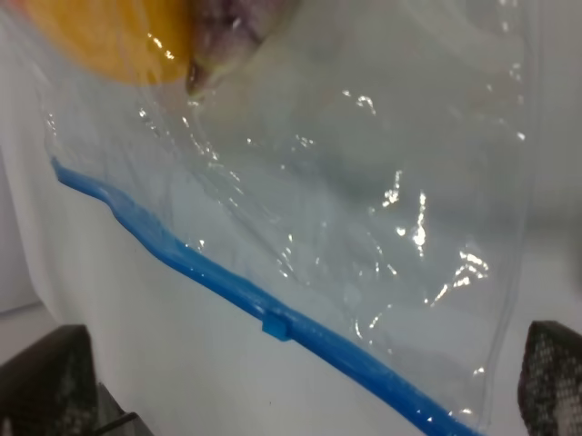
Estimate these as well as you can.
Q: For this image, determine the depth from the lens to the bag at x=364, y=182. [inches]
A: 7.9 inches or so.
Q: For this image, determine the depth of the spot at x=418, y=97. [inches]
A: 6.8 inches or so.
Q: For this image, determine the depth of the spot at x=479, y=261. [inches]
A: 6.6 inches or so.
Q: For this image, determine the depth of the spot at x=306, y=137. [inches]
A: 8.7 inches or so.
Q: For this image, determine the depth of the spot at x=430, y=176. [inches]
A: 6.9 inches or so.
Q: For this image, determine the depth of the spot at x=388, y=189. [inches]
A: 7.5 inches or so.
